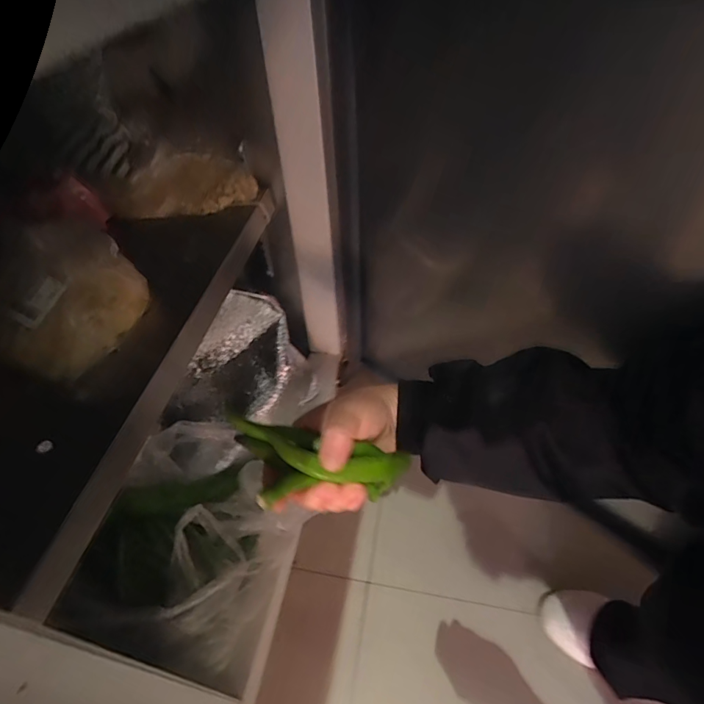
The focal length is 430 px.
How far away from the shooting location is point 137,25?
0.45m

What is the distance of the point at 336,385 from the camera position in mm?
787

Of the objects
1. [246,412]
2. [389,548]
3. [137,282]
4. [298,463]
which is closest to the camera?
[298,463]

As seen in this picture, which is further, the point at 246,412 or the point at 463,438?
the point at 246,412

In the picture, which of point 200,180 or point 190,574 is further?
point 200,180

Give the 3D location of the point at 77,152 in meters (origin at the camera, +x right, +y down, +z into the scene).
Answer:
(-0.300, -0.218, 0.482)

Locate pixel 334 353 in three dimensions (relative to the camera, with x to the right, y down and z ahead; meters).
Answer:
(-0.031, 0.004, 0.778)

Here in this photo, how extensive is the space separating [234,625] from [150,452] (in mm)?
204

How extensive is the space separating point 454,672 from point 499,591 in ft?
0.47

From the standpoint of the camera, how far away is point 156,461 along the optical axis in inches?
19.36

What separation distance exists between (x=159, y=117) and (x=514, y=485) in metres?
0.54

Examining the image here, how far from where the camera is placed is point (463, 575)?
0.72 metres

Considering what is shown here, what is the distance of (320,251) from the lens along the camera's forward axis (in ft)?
2.04

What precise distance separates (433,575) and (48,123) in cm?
80.9

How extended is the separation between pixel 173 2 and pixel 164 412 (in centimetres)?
45.8

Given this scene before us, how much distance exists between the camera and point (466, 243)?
2.567ft

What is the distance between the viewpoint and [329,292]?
67.9 cm

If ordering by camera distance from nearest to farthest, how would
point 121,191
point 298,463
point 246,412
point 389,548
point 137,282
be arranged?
point 298,463 < point 137,282 < point 121,191 < point 246,412 < point 389,548

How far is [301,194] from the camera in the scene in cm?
55.3

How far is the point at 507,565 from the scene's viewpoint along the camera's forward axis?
0.73 meters

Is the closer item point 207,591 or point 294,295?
point 207,591

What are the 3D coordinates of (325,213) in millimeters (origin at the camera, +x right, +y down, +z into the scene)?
(-35, -179, 568)

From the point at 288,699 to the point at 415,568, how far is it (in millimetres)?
267
